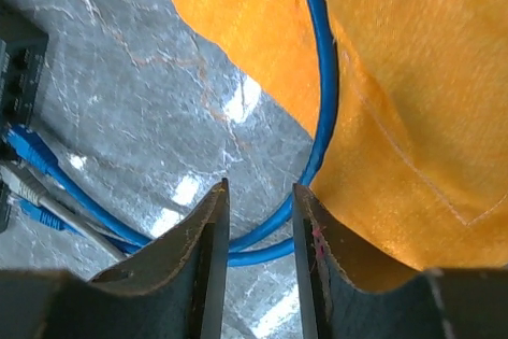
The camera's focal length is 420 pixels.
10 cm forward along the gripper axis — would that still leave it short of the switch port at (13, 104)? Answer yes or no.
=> no
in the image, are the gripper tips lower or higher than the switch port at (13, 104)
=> lower
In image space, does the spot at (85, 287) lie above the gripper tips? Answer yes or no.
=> no
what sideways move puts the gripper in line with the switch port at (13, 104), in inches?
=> 5.4 in to the left
